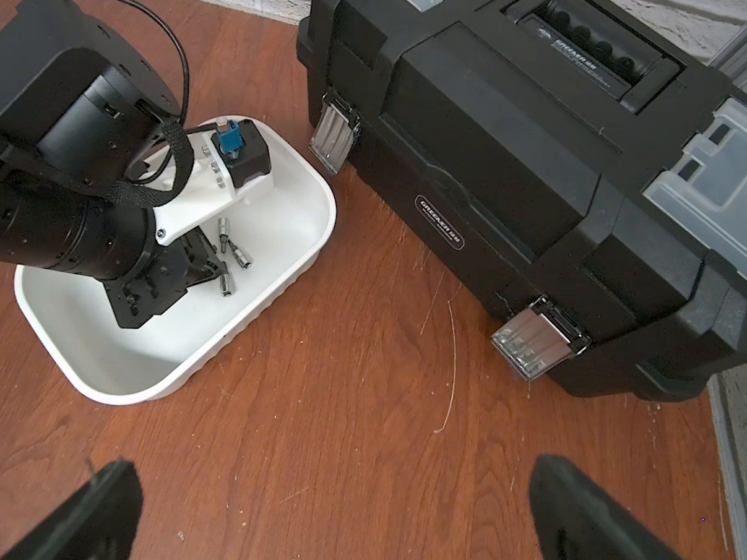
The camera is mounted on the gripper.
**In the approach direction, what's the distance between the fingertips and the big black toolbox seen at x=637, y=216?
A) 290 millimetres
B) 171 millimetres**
B

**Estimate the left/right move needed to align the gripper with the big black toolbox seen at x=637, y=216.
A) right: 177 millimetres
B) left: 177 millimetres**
A

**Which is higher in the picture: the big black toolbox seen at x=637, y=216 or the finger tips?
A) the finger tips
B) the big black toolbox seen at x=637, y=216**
B

